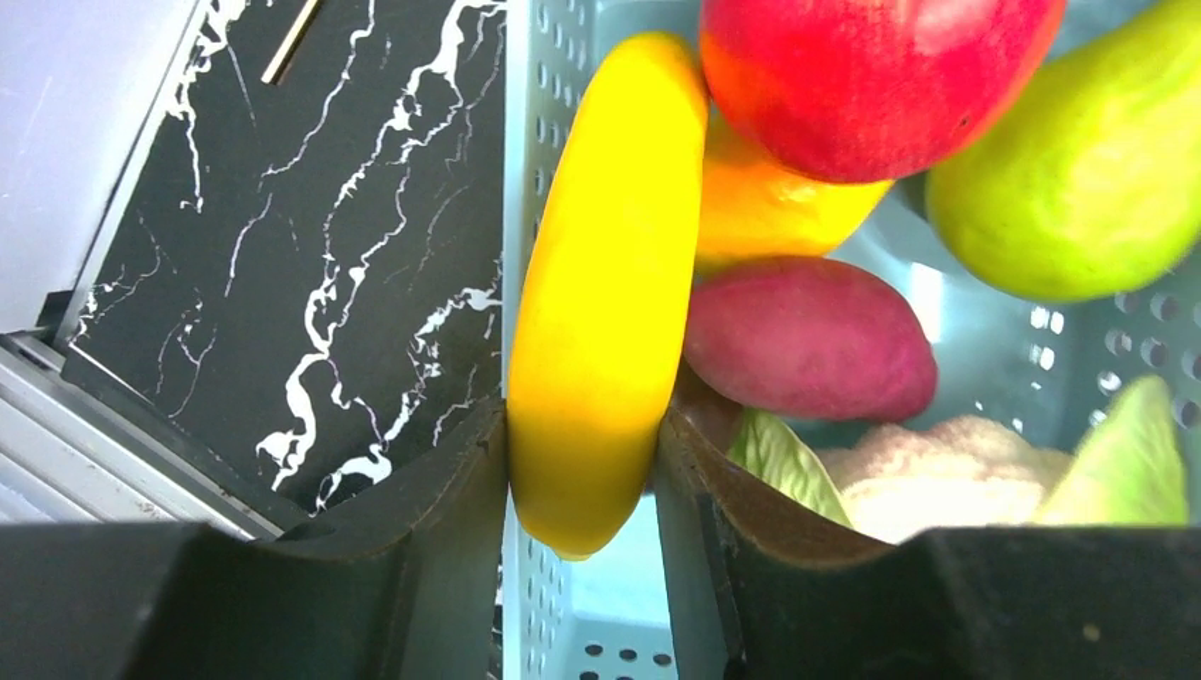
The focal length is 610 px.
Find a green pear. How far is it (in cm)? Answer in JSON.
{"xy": [1065, 201], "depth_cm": 16.3}
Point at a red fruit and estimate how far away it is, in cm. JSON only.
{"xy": [864, 84], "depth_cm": 11.3}
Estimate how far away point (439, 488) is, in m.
0.091
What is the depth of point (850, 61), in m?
0.111
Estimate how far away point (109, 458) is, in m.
0.314
